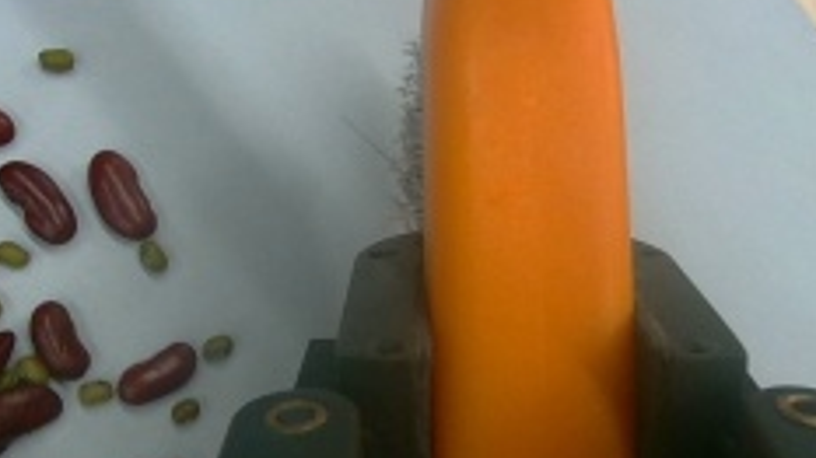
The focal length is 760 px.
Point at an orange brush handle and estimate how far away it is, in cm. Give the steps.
Pixel: (527, 145)
Edges: (433, 308), (633, 307)
Apparent size = √((633 - 433)² + (308 - 307)²) = 200 px
Actual size ≈ 1.9 cm
Depth = focal length · actual size / apparent size = 760 · 1.9 / 200 = 7.2 cm
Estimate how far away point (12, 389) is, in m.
0.125
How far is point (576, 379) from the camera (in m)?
0.072
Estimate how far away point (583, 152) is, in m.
0.071
